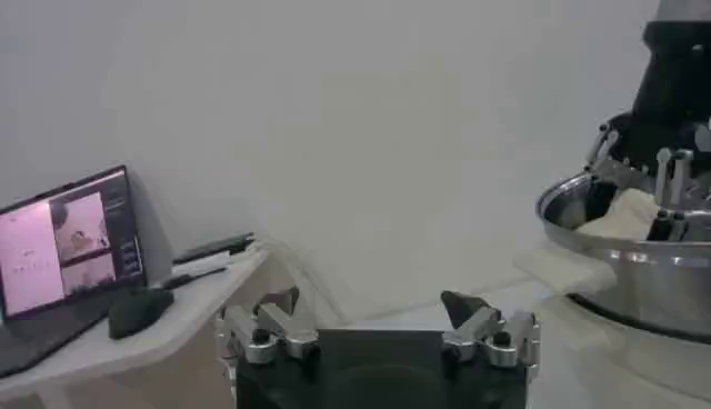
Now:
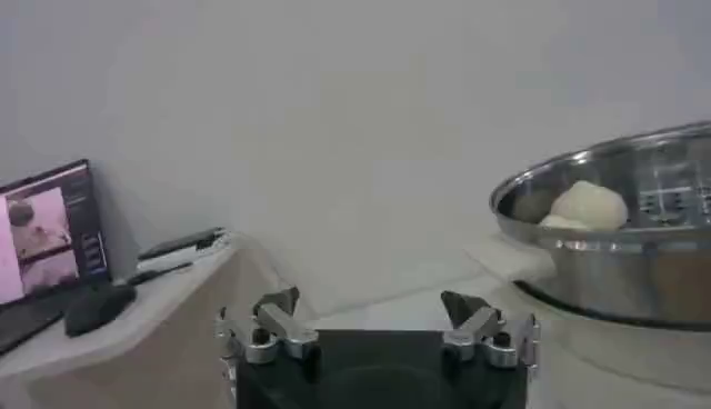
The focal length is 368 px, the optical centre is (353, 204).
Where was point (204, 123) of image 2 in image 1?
[238, 130]
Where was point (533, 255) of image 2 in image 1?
[591, 266]
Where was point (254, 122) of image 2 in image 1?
[287, 129]
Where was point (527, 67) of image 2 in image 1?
[566, 72]
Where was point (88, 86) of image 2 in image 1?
[128, 95]
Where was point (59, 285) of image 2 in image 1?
[97, 287]
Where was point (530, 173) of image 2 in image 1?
[577, 180]
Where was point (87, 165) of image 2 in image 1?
[124, 171]
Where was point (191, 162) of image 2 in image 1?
[225, 169]
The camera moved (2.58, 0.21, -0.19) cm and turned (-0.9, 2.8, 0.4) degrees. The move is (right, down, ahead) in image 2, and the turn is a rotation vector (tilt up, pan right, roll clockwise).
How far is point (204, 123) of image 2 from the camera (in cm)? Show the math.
In image 1: (238, 130)
Lens distortion: small
Without the rotation = (238, 130) rotated by (0.9, -2.8, -0.4) degrees = (217, 124)
Disparity in x = 217 - 204 = 13 px
Pixels from centre = 217 - 353 = -136 px
Depth = (focal length · move right - pixels from centre · move ahead) / disparity = (368 · 2.58 - (-136) · (-0.19)) / 13 = (949.44 - 25.84) / 13 = 923.6 / 13 = 71.0 cm
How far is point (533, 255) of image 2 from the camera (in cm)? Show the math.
In image 1: (591, 266)
Lens distortion: small
Without the rotation = (591, 266) rotated by (0.9, -2.8, -0.4) degrees = (566, 257)
Disparity in x = 566 - 533 = 33 px
Pixels from centre = 566 - 353 = 213 px
Depth = (focal length · move right - pixels from centre · move ahead) / disparity = (368 · 2.58 - 213 · (-0.19)) / 33 = (949.44 - (-40.47)) / 33 = 989.91 / 33 = 30.0 cm
